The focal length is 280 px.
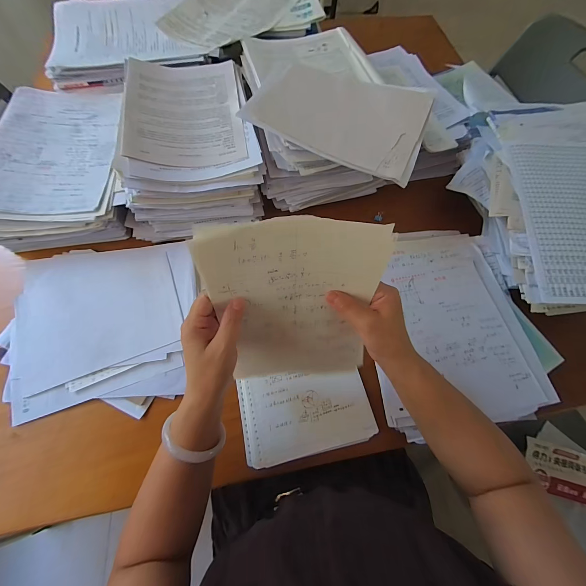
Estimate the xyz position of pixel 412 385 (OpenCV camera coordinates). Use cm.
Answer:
(14.1, 10.9, 32.4)

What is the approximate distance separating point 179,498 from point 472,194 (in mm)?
667

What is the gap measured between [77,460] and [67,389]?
4.15 inches

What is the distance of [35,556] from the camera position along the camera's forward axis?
1.15 meters

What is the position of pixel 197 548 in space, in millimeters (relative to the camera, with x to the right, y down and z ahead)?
(-176, 472, 508)

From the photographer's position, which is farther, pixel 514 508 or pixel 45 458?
pixel 45 458

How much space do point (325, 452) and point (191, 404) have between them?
246 millimetres

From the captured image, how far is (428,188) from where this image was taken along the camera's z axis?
0.63 metres

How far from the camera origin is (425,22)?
911 millimetres

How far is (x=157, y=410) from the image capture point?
1.425ft

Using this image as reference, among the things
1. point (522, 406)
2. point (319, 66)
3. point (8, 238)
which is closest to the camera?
point (522, 406)

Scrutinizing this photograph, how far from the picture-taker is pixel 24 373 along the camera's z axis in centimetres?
43.3

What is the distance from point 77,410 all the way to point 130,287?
210mm

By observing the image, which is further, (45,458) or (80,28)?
(80,28)

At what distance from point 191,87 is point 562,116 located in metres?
0.70

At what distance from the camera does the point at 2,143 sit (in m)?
0.50

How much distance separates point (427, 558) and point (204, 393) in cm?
24.4

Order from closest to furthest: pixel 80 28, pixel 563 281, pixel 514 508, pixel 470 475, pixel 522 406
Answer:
pixel 514 508
pixel 470 475
pixel 563 281
pixel 522 406
pixel 80 28

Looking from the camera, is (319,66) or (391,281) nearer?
(391,281)

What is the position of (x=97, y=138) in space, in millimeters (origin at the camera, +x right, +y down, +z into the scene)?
(-380, -300, 534)

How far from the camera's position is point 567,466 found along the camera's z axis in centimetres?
63.9

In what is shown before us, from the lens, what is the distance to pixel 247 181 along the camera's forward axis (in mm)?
473

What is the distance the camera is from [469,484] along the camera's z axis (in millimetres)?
310
